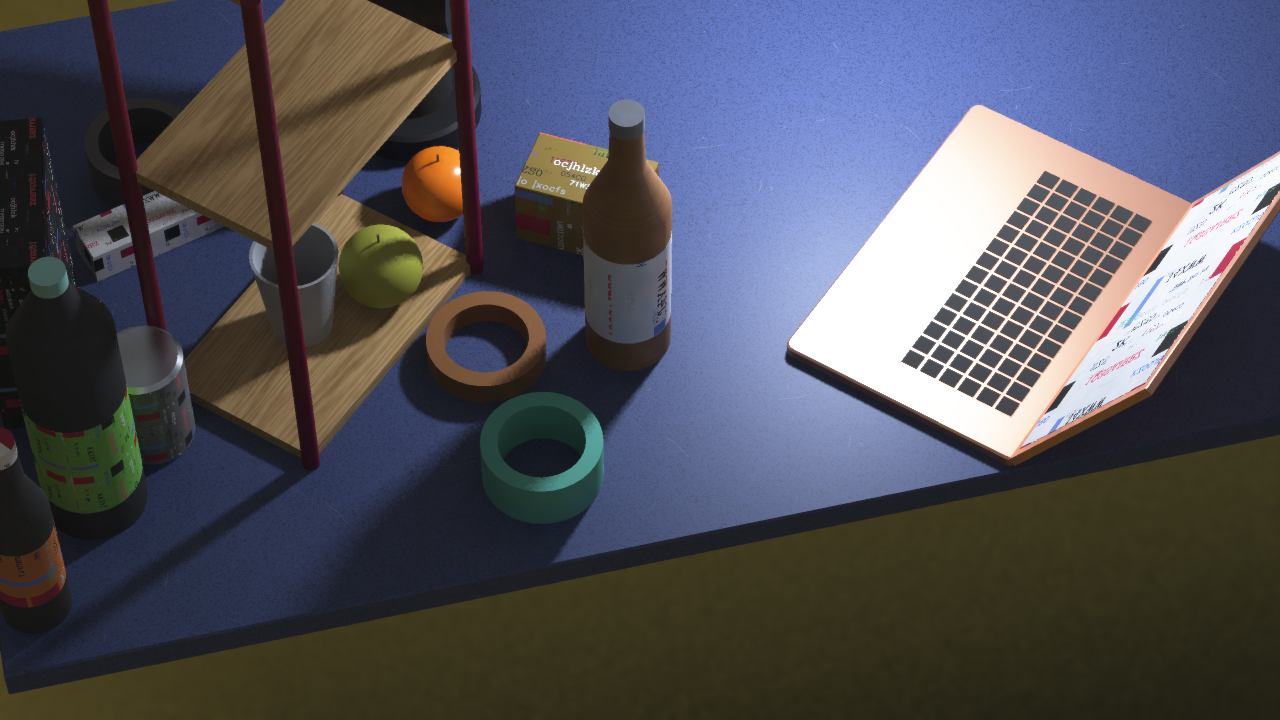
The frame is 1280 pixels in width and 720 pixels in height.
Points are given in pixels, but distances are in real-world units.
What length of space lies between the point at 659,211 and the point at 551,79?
1.297ft

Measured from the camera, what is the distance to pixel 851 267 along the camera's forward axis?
122.69 inches

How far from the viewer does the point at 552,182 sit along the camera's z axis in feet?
10.157

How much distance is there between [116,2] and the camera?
4160mm

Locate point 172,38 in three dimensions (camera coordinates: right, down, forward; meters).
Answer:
(-0.447, -0.307, 3.304)

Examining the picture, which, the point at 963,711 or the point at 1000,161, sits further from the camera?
the point at 963,711

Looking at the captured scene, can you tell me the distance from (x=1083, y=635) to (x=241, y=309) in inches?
40.44

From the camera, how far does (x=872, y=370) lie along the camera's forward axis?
3.046 metres

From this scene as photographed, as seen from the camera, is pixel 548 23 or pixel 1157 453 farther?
pixel 548 23

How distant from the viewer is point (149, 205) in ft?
10.273

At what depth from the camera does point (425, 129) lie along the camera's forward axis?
3.187 m

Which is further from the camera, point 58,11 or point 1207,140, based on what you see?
point 58,11

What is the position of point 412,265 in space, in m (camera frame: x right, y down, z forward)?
(-0.201, -0.083, 3.050)

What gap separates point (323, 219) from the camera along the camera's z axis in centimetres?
315.1

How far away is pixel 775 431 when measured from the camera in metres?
3.020

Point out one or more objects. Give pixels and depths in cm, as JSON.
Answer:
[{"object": "bottle", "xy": [76, 405], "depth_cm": 280.1}]

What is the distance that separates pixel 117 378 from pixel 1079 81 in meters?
0.994

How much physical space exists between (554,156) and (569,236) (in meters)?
0.074
